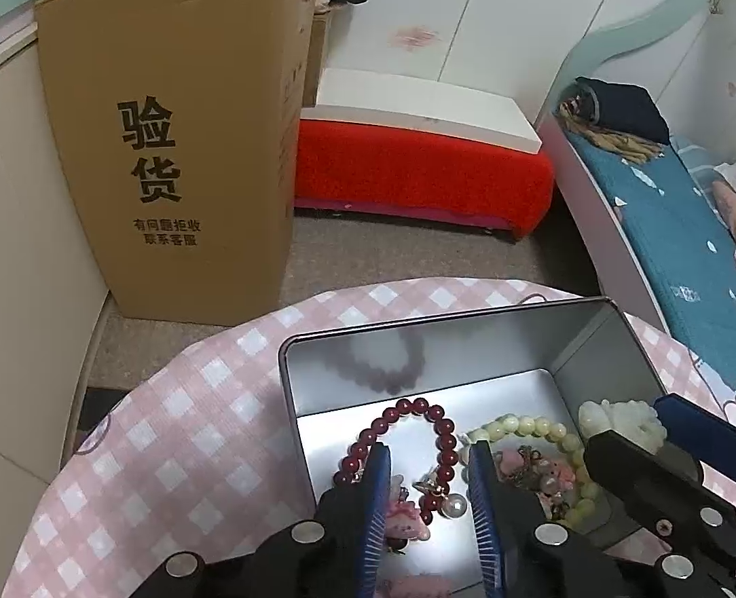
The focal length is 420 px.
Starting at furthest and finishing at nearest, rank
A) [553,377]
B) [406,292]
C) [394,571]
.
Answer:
[406,292] → [553,377] → [394,571]

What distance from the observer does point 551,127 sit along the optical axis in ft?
4.08

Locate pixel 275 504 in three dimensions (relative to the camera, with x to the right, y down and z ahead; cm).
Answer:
(-4.2, 8.5, 16.0)

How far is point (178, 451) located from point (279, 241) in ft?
2.63

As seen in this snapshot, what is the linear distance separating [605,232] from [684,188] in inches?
20.77

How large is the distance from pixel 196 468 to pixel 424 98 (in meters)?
1.22

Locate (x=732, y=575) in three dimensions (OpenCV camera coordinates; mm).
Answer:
(81, 61, 51)

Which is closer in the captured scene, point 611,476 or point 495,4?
point 611,476

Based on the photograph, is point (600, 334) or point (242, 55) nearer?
point (600, 334)

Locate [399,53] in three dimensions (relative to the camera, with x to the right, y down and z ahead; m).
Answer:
(0.071, -0.803, 1.201)

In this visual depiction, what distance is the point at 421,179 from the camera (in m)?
1.17

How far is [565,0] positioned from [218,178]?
45.99 inches

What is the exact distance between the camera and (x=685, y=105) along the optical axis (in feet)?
3.85

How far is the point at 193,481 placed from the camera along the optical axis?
16.0 centimetres

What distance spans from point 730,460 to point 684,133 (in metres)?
1.80

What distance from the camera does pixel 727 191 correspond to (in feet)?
3.33

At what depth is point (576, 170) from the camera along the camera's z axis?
43.20 inches

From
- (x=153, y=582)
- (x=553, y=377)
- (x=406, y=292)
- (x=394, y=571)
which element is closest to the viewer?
(x=153, y=582)

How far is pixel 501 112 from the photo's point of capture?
1190 millimetres

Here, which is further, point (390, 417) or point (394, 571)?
point (390, 417)

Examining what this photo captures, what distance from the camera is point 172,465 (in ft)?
0.54

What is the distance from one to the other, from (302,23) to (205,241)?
472 millimetres

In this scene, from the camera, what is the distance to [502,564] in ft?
0.21
